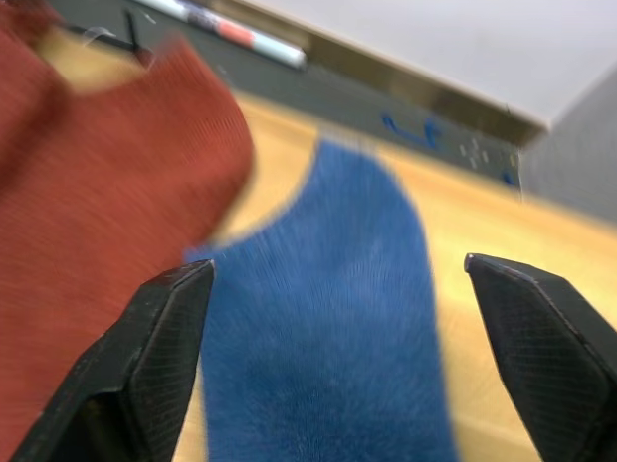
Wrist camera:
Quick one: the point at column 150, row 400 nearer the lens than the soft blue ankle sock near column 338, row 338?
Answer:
yes
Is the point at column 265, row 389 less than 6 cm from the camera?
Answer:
no
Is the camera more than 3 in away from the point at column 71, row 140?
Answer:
yes
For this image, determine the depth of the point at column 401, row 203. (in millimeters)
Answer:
166 mm
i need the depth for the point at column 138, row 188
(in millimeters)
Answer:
151 mm
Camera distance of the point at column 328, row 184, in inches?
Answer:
6.5 in
